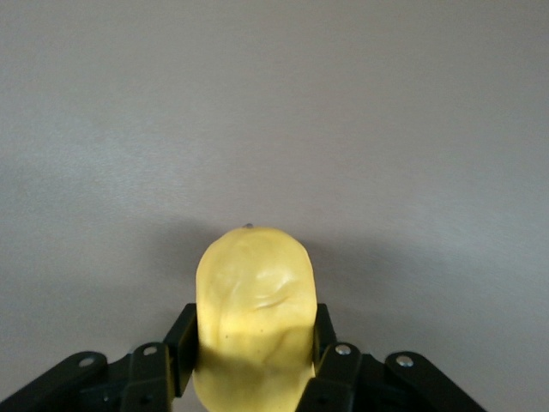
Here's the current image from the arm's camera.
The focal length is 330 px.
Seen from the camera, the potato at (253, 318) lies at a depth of 13.2 cm.
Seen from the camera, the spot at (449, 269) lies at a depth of 20.9 cm.
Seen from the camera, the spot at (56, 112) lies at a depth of 19.1 cm.
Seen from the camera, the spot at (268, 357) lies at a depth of 13.2 cm.
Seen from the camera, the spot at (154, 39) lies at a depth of 19.8 cm.
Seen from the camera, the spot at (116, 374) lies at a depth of 10.9 cm.
